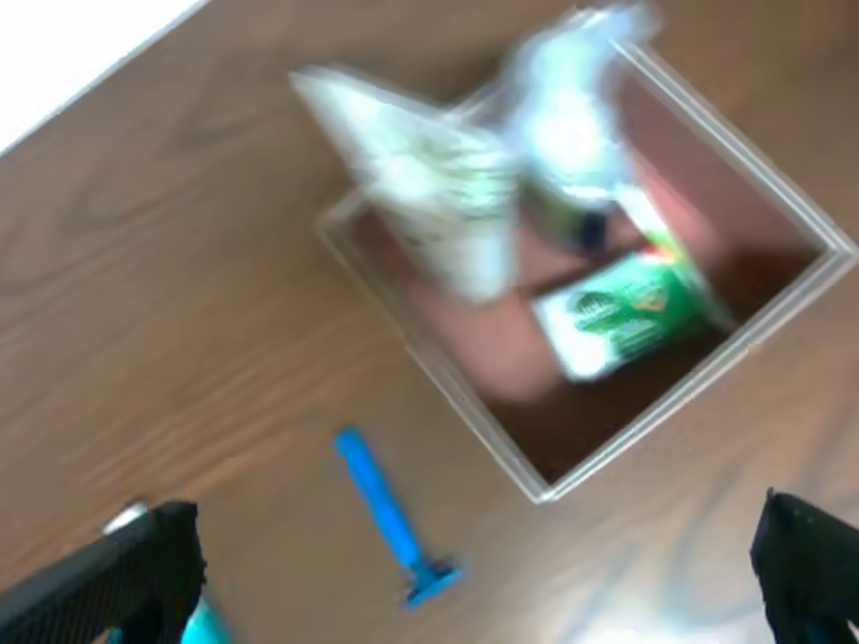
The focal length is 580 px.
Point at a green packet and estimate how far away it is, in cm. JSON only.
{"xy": [643, 303], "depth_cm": 34.5}
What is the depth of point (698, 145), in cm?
31.8
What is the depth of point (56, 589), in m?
0.065
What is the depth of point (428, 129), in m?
0.194
